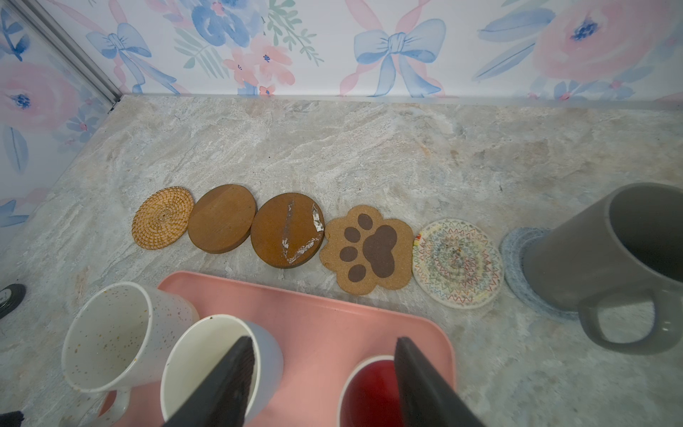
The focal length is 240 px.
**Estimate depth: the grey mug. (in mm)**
188mm

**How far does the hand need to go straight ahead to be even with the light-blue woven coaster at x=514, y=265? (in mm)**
173mm

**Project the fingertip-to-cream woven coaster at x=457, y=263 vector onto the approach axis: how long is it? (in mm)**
183mm

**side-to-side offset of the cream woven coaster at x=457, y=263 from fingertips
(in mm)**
164mm right

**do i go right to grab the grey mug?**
yes

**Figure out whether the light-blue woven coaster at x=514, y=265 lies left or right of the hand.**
right

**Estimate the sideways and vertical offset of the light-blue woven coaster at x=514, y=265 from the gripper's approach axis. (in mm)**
227mm right, 95mm down

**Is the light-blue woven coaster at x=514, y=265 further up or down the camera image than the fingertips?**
up

